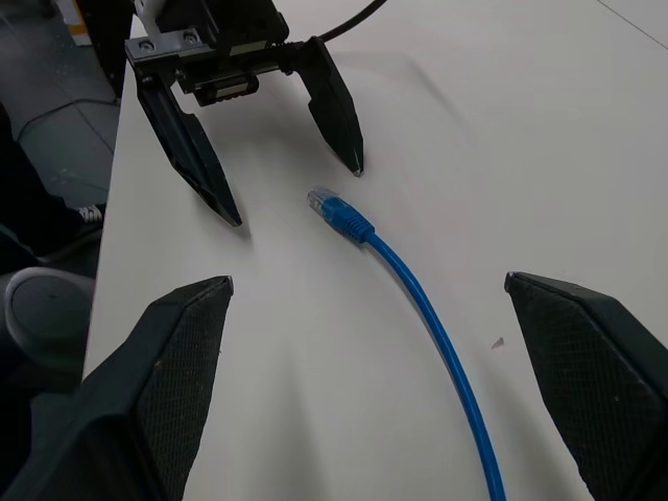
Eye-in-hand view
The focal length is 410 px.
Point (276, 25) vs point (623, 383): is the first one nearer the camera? no
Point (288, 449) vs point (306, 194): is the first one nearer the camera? yes
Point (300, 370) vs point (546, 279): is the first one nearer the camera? no
